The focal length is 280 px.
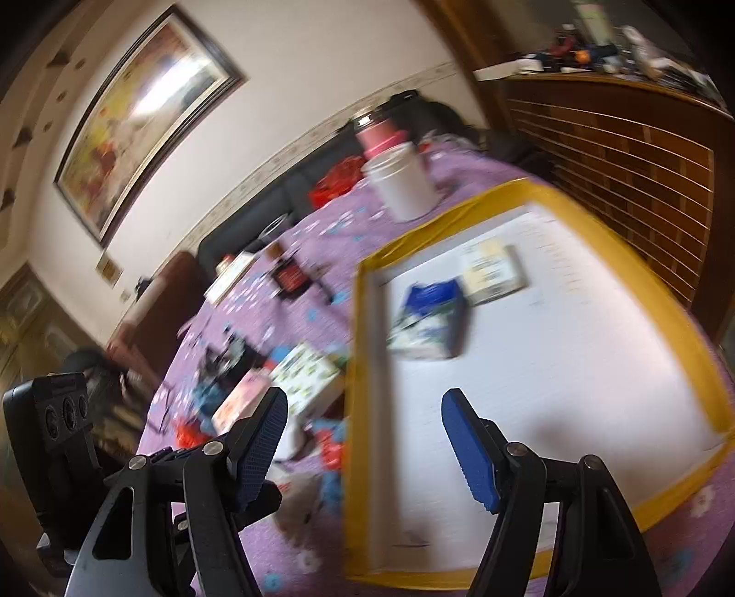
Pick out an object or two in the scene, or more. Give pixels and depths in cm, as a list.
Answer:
- white jar (404, 183): 37.8 cm
- cream pack (494, 273): 22.7 cm
- green-patterned pack (308, 376): 24.3 cm
- pink pack (241, 399): 26.2 cm
- blue tissue pack (426, 321): 22.9 cm

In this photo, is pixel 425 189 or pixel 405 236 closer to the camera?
pixel 405 236

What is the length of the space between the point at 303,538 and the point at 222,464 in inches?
6.99

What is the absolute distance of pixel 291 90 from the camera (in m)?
1.251

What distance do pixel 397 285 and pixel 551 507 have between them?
0.275 m

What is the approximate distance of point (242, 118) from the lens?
132.3 cm

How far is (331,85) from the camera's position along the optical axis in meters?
1.258

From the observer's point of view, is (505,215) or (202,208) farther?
(202,208)

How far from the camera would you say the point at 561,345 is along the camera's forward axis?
0.550 feet

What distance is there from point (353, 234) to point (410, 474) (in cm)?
42.3

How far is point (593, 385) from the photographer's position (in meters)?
0.135

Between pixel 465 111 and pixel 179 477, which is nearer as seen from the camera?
pixel 179 477

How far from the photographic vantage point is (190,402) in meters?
0.439

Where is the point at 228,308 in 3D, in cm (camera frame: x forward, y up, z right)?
(65.3, 2.3, -33.9)

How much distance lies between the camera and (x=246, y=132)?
1.390 metres

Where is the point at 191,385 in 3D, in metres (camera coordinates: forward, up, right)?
(0.478, -0.136, -0.343)

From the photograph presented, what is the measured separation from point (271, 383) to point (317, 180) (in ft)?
4.639

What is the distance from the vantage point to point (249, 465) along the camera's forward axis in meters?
0.073
